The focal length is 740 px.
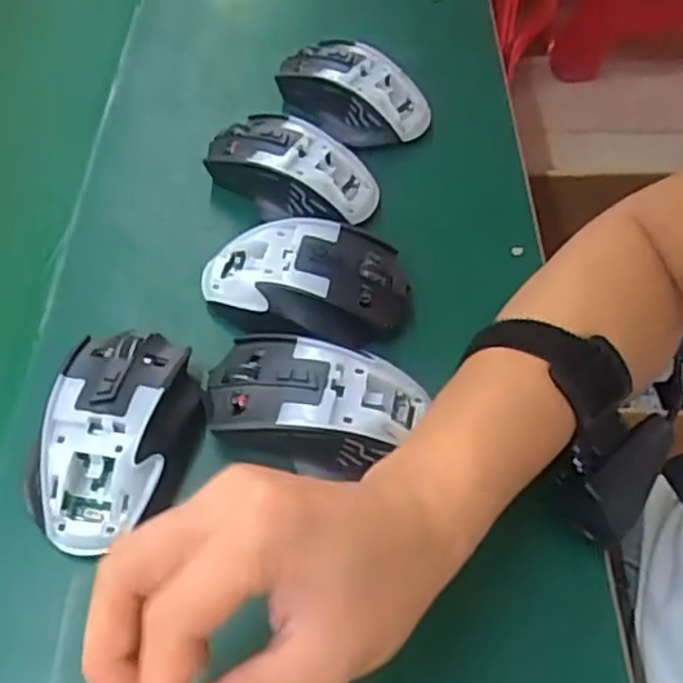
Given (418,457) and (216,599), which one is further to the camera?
(418,457)

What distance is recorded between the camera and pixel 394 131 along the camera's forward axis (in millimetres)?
503

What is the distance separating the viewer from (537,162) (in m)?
1.69

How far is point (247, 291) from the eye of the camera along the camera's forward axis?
40.7 centimetres

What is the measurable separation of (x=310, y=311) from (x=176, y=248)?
4.83 inches

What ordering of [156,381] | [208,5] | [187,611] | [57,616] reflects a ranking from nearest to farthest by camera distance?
[187,611], [57,616], [156,381], [208,5]

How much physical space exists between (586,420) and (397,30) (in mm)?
429

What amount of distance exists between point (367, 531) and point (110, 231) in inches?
12.10

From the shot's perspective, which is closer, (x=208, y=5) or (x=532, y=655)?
(x=532, y=655)

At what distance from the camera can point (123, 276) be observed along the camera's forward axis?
1.532ft

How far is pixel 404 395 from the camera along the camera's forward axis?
38.8 centimetres

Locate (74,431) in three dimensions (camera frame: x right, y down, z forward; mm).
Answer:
(-126, 43, 346)

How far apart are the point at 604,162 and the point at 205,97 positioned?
137.4 centimetres

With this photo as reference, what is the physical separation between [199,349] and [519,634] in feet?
0.75

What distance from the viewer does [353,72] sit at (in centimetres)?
50.5

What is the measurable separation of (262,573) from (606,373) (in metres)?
0.19

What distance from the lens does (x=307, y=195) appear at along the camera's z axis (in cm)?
44.9

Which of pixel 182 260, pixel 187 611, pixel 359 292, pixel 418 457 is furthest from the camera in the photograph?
pixel 182 260

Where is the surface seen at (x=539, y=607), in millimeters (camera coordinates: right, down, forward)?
(88, 118, 340)

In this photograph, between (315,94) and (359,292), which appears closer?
(359,292)

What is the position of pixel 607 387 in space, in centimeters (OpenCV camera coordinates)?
(11.9, 2.1, 33.8)

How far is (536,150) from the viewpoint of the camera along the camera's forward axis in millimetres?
1685

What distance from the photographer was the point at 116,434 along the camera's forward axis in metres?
0.35
